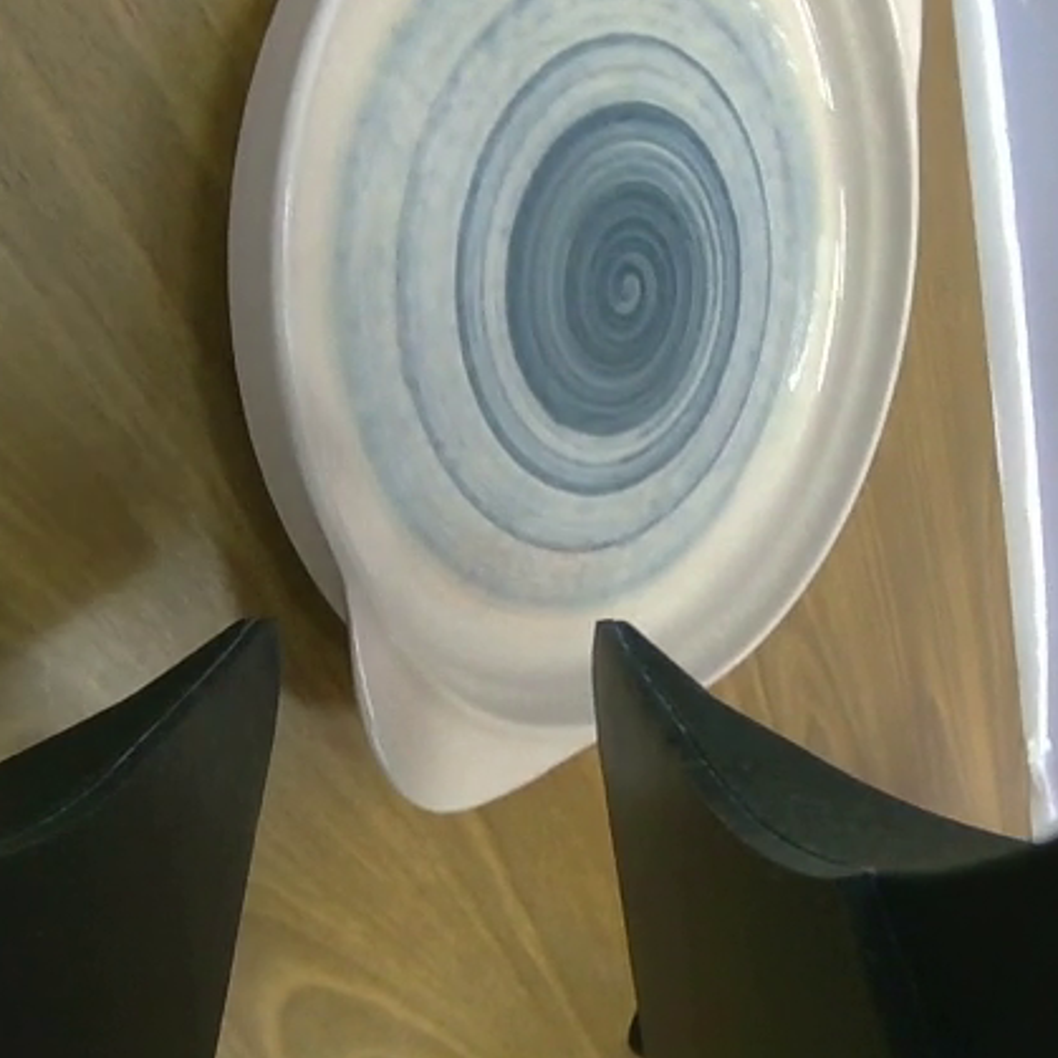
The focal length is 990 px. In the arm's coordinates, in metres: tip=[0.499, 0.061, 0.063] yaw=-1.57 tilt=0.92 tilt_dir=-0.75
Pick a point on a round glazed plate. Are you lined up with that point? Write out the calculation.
Round glazed plate: at (576, 185)
Spot straight below the gripper: (360, 618)
Error right in the image ≈ 0.062 m
Error up in the image ≈ 0.071 m
Image right, in the arm's axes = (cos(yaw), sin(yaw)) = (cos(-1.57), sin(-1.57)) = (0.001, -1.000)
Image up, in the arm's axes = (-sin(yaw), cos(yaw)) = (1.000, 0.001)
Move = error right × image right + error up × image up = 0.062 × (0.001, -1.000) + 0.071 × (1.000, 0.001) = (0.071, -0.062) m
New position = tip + move = (0.499, 0.061) + (0.071, -0.062) = (0.570, -0.001) m
Distance to move = √(0.071² + (-0.062)²) = 0.094 m
Lined up (within 0.02 m)? 0.094 ≥ 0.02, so no
